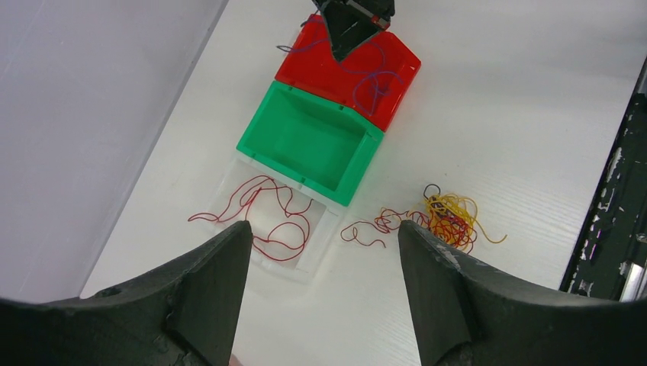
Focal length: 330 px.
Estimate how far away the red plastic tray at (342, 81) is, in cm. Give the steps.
Real size ≈ 18.4 cm
Edges: (296, 38), (406, 91)
Size in the image = √((406 - 296)² + (91 - 38)²) = 122 px
Depth = focal length · real size / size in the image = 330 · 18.4 / 122 = 49.8 cm
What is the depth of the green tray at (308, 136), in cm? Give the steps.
Real size ≈ 18.4 cm
Edges: (257, 110), (366, 167)
Size in the image = √((366 - 257)² + (167 - 110)²) = 123 px
Depth = focal length · real size / size in the image = 330 · 18.4 / 123 = 49.4 cm
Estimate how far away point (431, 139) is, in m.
0.48
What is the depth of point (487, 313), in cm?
6.6
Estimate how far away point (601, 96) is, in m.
0.42
